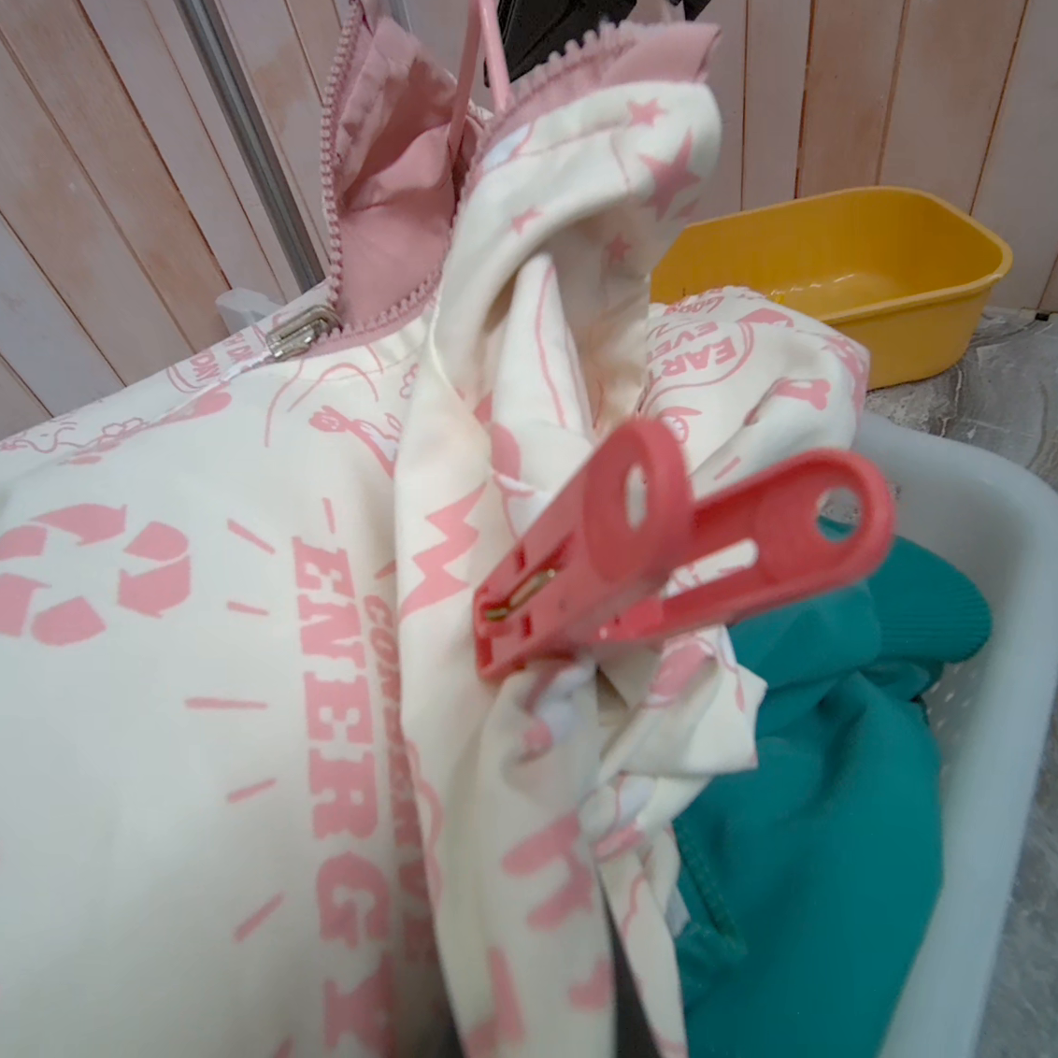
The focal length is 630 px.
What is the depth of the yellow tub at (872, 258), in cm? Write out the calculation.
True size: about 18.9 cm
Edge pixels: (721, 217), (977, 321)
Apparent size = sqrt((977 - 721)^2 + (321 - 217)^2) = 276 px
Depth = focal length * true size / apparent size = 630 * 18.9 / 276 = 43.1 cm
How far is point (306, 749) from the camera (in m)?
0.091
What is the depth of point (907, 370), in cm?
38.7
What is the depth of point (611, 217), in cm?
11.0
